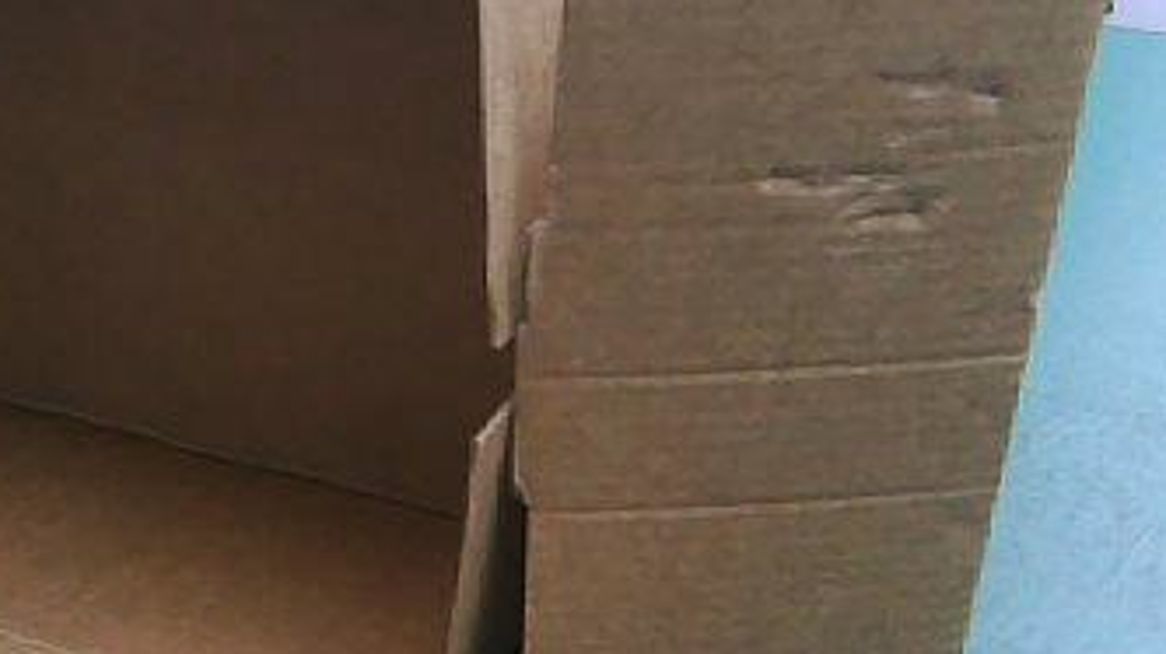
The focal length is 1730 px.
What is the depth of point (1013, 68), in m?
0.316
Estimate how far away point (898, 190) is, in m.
0.328
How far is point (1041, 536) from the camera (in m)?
0.446
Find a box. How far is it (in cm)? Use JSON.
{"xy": [793, 229], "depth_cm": 33.1}
